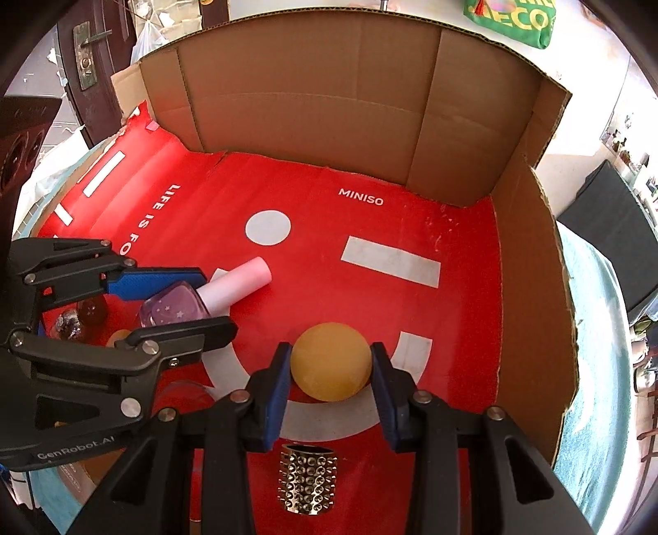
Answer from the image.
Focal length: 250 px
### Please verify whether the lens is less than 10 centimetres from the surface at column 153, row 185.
No

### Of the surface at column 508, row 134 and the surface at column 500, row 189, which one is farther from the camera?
surface at column 500, row 189

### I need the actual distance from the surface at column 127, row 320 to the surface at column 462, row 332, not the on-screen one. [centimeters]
21

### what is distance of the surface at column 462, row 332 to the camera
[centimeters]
13

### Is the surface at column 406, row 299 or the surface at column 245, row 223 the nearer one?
surface at column 406, row 299

